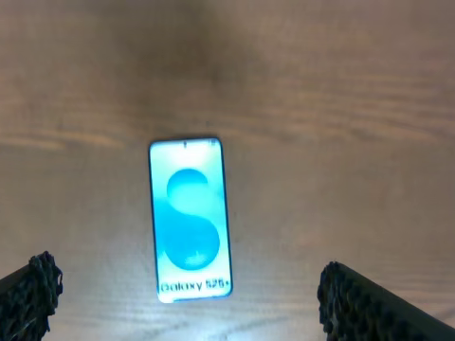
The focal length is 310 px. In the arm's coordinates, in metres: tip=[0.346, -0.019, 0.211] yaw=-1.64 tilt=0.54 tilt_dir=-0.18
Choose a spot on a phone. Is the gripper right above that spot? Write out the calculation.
Phone: pixel (185, 160)
Going straight down, the gripper lands at: (174, 222)
Gap right in the picture: about 0.010 m
Gap up in the picture: about 0.062 m
Picture right, in the arm's axes = (cos(yaw), sin(yaw)) = (cos(-1.64), sin(-1.64)) = (-0.069, -0.998)
Picture up, in the arm's axes = (-sin(yaw), cos(yaw)) = (0.998, -0.069)
Move = gap right * picture right + gap up * picture up = 0.010 * (-0.069, -0.998) + 0.062 * (0.998, -0.069) = (0.061, -0.014) m
Target = tip + move = (0.346, -0.019) + (0.061, -0.014) = (0.407, -0.033) m
Distance to move = sqrt(0.061^2 + (-0.014)^2) = 0.063 m
Lined up (within 0.02 m)? 0.063 >= 0.02, so no
